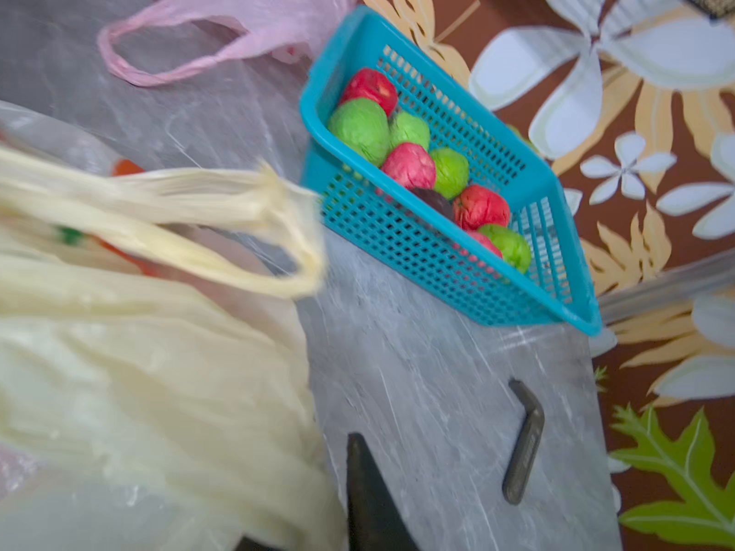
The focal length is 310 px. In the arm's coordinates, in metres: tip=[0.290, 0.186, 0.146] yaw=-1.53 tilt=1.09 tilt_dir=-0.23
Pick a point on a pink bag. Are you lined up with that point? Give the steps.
Pink bag: pixel (288, 29)
Spot straight below the gripper: (229, 466)
Gap right in the image ≈ -0.021 m (as if seen from straight overhead; perspective puts the point's pixel right of the landing spot)
Gap up in the image ≈ 0.335 m
Image right, in the arm's axes = (cos(yaw), sin(yaw)) = (cos(-1.53), sin(-1.53)) = (0.041, -0.999)
Image up, in the arm's axes = (-sin(yaw), cos(yaw)) = (0.999, 0.041)
Move = gap right * image right + gap up * image up = -0.021 * (0.041, -0.999) + 0.335 * (0.999, 0.041) = (0.334, 0.035) m
New position = tip + move = (0.290, 0.186) + (0.334, 0.035) = (0.624, 0.221) m
Length of the move = sqrt(0.334^2 + 0.035^2) = 0.336 m
Lined up (within 0.02 m)? 0.336 >= 0.02, so no
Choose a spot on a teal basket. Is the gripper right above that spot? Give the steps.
Teal basket: pixel (370, 211)
Spot straight below the gripper: (229, 466)
Gap right in the image ≈ 0.083 m
Gap up in the image ≈ 0.189 m
Image right, in the arm's axes = (cos(yaw), sin(yaw)) = (cos(-1.53), sin(-1.53)) = (0.041, -0.999)
Image up, in the arm's axes = (-sin(yaw), cos(yaw)) = (0.999, 0.041)
Move = gap right * image right + gap up * image up = 0.083 * (0.041, -0.999) + 0.189 * (0.999, 0.041) = (0.192, -0.075) m
New position = tip + move = (0.290, 0.186) + (0.192, -0.075) = (0.482, 0.111) m
Length of the move = sqrt(0.192^2 + (-0.075)^2) = 0.206 m
Lined up (within 0.02 m)? 0.206 >= 0.02, so no
